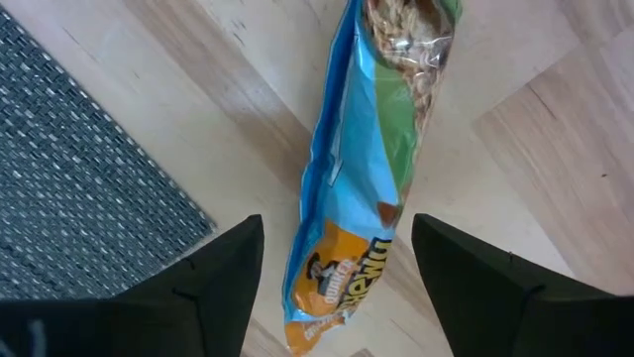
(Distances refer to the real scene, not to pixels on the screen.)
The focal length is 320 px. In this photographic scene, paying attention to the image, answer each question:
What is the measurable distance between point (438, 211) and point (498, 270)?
0.175ft

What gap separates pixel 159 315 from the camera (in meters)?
0.045

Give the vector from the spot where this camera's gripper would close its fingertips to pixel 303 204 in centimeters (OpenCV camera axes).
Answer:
(-1.4, -0.9, 0.1)

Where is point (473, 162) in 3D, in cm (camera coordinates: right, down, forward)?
(5.6, -0.5, 11.4)

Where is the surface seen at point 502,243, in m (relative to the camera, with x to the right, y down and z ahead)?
(0.073, 0.026, 0.124)

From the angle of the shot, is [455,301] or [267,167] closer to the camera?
[455,301]

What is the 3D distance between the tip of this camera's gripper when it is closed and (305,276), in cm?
2.0

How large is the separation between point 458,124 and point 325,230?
0.059 meters

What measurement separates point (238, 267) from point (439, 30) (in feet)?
0.259

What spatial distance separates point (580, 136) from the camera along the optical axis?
0.110 meters

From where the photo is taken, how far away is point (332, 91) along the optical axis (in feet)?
0.322

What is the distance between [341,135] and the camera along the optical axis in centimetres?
9.3

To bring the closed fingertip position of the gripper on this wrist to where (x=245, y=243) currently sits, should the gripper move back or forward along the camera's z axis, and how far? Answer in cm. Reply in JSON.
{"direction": "back", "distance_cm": 2.7}

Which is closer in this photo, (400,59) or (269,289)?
(400,59)

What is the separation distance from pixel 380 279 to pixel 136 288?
3.75 inches

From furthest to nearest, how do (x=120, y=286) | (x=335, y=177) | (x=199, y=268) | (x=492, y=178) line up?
1. (x=120, y=286)
2. (x=492, y=178)
3. (x=335, y=177)
4. (x=199, y=268)

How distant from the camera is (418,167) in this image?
116 mm

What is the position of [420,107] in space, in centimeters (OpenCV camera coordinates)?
(2.8, -1.8, 8.6)

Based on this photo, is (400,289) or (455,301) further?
(400,289)

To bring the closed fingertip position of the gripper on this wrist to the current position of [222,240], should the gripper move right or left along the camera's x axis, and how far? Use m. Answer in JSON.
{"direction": "left", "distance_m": 0.034}

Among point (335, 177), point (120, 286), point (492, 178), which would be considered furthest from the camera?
point (120, 286)

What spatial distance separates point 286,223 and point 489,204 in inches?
3.01

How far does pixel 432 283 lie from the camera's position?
0.093m

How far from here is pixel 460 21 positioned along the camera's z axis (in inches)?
3.97

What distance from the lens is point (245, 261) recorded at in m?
0.083

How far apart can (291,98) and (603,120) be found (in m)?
0.106

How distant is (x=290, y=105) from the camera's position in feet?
0.363
